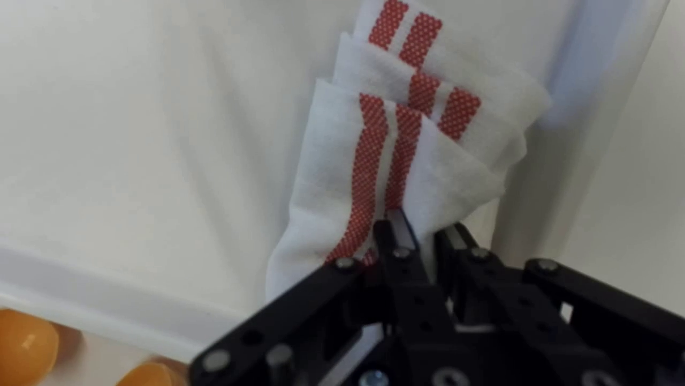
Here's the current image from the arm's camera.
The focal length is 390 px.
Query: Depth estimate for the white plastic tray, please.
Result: Approx. 7.7 in.
